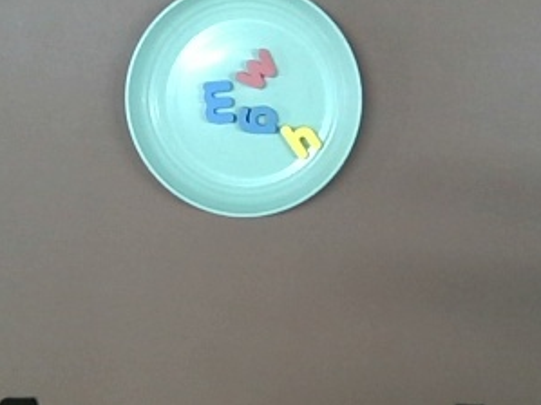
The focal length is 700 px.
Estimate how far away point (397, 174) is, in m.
0.626
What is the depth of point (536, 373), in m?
0.654
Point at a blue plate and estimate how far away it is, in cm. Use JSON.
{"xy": [243, 85], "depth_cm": 61.0}
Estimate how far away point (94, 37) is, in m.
0.608
